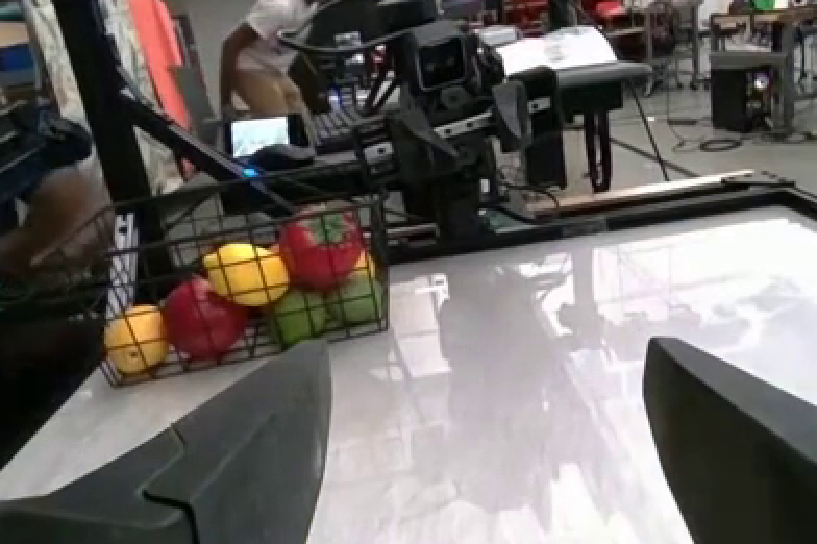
width across the red tomato at (201, 317): 6.9 centimeters
camera-to-yellow lemon at (246, 272) distance: 59.3 centimeters
